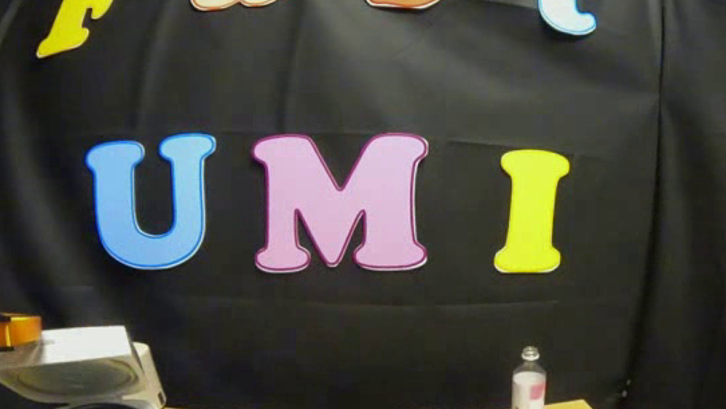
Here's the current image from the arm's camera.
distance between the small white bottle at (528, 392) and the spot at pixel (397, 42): 84.0 centimetres
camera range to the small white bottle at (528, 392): 61.5 centimetres
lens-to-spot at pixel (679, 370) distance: 72.2 centimetres
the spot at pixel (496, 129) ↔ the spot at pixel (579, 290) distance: 46.5 centimetres
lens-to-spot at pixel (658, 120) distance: 91.4 centimetres
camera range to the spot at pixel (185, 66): 87.4 centimetres
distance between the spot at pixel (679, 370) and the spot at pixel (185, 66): 139.8 centimetres
